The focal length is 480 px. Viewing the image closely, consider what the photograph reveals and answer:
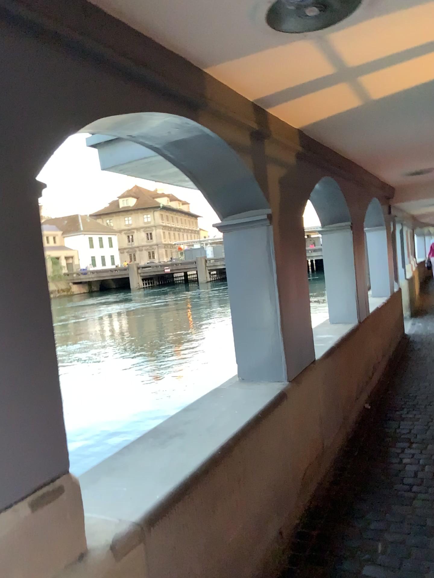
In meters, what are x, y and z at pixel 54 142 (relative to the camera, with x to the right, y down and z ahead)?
(-0.42, -0.37, 1.26)

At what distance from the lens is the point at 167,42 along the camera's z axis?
5.58 feet

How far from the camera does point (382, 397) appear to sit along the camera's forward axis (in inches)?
175

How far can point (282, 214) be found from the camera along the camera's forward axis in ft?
9.23

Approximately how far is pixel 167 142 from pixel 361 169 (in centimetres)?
277

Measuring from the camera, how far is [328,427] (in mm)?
3229

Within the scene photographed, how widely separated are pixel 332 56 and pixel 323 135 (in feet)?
4.16

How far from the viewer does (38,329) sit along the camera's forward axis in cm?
118

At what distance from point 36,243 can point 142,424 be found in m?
1.19

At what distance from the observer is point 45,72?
126cm

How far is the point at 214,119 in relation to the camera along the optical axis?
2.12 metres

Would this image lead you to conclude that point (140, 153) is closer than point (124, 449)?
No

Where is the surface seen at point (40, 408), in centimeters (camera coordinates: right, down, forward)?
(-43, 31, 118)

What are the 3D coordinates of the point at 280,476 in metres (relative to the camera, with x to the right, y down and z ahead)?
(0.32, 0.96, 2.37)

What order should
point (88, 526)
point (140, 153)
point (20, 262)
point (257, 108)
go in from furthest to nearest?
point (140, 153) → point (257, 108) → point (88, 526) → point (20, 262)

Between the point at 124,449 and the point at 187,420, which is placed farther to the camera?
the point at 187,420

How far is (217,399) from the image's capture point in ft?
7.88

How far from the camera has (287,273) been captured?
2779 millimetres

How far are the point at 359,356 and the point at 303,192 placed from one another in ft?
6.11

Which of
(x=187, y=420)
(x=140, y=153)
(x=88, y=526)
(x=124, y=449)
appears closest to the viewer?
(x=88, y=526)

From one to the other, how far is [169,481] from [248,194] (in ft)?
5.19

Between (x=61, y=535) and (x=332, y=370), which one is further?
(x=332, y=370)

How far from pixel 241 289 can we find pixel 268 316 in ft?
0.71
